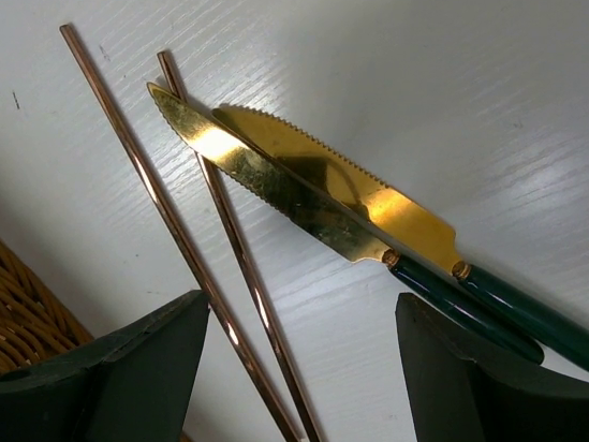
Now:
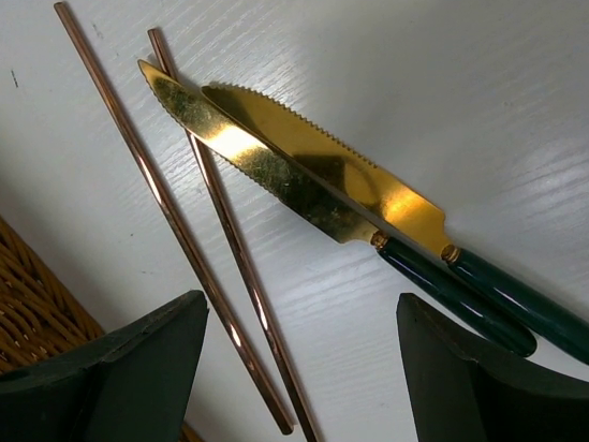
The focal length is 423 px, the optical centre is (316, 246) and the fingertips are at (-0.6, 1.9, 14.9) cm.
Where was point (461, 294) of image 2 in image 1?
[472, 309]
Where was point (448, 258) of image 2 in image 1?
[459, 274]
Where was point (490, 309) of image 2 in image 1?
[500, 323]
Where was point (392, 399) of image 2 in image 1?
[400, 411]
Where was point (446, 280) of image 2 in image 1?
[458, 296]
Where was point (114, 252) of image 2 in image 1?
[117, 271]
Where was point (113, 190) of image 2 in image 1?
[117, 210]
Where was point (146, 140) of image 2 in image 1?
[153, 160]
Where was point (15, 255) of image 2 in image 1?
[15, 278]
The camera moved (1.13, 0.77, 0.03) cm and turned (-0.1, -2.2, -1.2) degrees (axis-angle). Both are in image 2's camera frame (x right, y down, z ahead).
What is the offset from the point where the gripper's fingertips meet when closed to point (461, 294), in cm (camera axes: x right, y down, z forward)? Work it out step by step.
Same point in image 1: (472, 309)
Lens distortion: small
With the camera's turn undone = (472, 309) rotated by (0.1, 2.2, 1.2) degrees = (489, 313)
Parallax in x = 489 - 461 = 28 px
Pixels from centre = 489 - 316 = 173 px
Depth = (focal length · move right - pixels from centre · move ahead) / parallax = (423 · 1.13 - 173 · 0.03) / 28 = (477.99 - 5.19) / 28 = 472.8 / 28 = 16.9 cm
Right of the camera = (x - centre x) · depth / focal length = (461 - 316) · 16.9 / 423 = 5.8 cm
Down from the camera = (y - centre y) · depth / focal length = (294 - 246) · 16.9 / 423 = 1.9 cm
Offset = (right, down, depth) - fingertips = (5.8, 1.9, 16.9) - (-0.6, 1.9, 14.9) = (6.4, 0.0, 2.0) cm
Is that point where the fingertips would close? no
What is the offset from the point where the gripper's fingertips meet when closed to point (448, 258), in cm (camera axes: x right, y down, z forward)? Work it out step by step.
Same point in image 1: (459, 274)
Lens distortion: small
With the camera's turn undone = (459, 274) rotated by (0.1, 2.2, 1.2) degrees = (477, 277)
Parallax in x = 477 - 448 = 29 px
Pixels from centre = 477 - 316 = 161 px
Depth = (focal length · move right - pixels from centre · move ahead) / parallax = (423 · 1.13 - 161 · 0.03) / 29 = (477.99 - 4.83) / 29 = 473.16 / 29 = 16.3 cm
Right of the camera = (x - centre x) · depth / focal length = (448 - 316) · 16.3 / 423 = 5.1 cm
Down from the camera = (y - centre y) · depth / focal length = (258 - 246) · 16.3 / 423 = 0.5 cm
Offset = (right, down, depth) - fingertips = (5.1, 0.5, 16.3) - (-0.6, 1.9, 14.9) = (5.7, -1.4, 1.4) cm
Is that point where the fingertips would close? no
